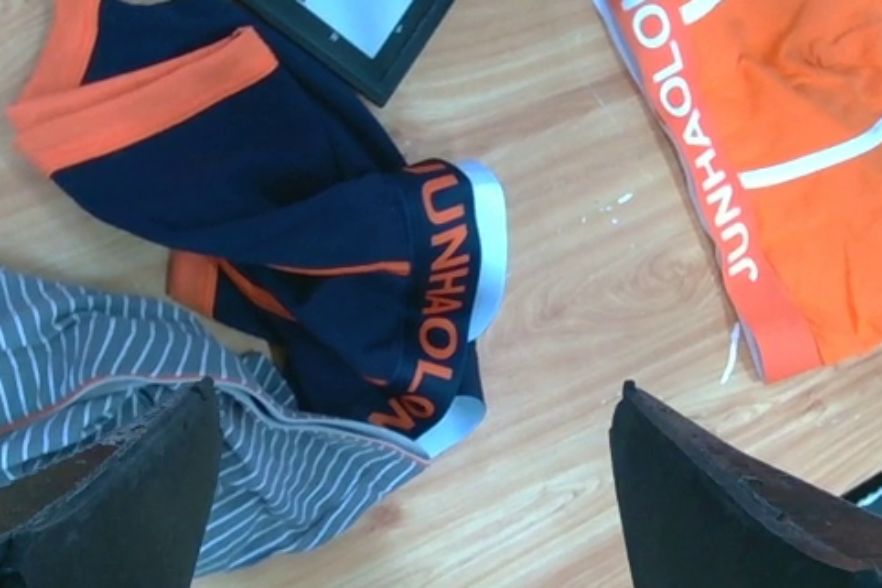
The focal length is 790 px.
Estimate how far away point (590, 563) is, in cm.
41.0
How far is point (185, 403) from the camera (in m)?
0.128
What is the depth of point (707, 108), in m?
0.410
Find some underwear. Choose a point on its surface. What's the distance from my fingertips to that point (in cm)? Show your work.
Where the fingertips would meet: at (414, 401), depth: about 14.9 cm
Underwear: at (200, 134), depth: about 31.0 cm
Ahead = object depth - fingertip depth = 31.0 - 14.9 = 16.1 cm
Right of the fingertips: about -8.5 cm
Down from the fingertips: about -8.5 cm
Straight-line distance = sqrt(ahead^2 + right^2 + down^2) = sqrt(16.1^2 + (-8.5)^2 + (-8.5)^2) = 20.1 cm
